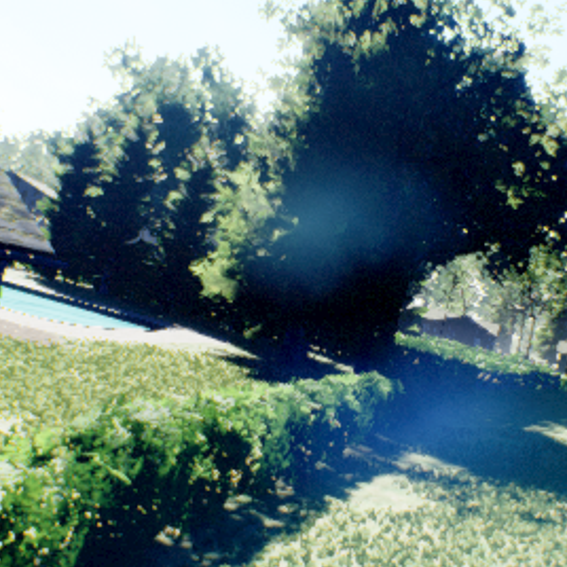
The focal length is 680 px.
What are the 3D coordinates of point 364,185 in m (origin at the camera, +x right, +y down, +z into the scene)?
(4.07, -4.63, 32.20)

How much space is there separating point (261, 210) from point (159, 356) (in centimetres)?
986

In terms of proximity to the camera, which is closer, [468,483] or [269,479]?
[269,479]

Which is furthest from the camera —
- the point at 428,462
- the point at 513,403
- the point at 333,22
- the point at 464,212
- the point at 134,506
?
the point at 464,212

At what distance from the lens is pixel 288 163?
107ft

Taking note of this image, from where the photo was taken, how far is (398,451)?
18939mm

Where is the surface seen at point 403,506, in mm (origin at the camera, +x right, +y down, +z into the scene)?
(2385, 4365, 12836)

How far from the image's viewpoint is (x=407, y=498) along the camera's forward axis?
13607mm

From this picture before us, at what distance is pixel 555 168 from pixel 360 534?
4688 cm

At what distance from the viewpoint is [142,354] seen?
26035 mm

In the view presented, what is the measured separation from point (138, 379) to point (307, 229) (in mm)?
13918

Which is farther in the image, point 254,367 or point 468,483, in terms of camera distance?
point 254,367

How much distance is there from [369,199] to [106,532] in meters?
25.7

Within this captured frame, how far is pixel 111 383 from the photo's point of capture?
19352mm

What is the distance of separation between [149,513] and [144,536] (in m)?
0.33

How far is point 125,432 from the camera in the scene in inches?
327

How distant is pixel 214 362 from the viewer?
93.6 feet

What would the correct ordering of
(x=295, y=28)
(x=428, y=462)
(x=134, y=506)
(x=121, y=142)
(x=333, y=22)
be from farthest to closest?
(x=121, y=142) > (x=333, y=22) > (x=295, y=28) > (x=428, y=462) > (x=134, y=506)

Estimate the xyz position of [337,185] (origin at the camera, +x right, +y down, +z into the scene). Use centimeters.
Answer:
(289, -483, 3378)

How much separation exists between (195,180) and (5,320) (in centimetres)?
2324

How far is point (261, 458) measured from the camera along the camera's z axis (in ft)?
37.9

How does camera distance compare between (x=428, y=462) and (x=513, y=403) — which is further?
(x=513, y=403)

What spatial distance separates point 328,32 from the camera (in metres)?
29.2
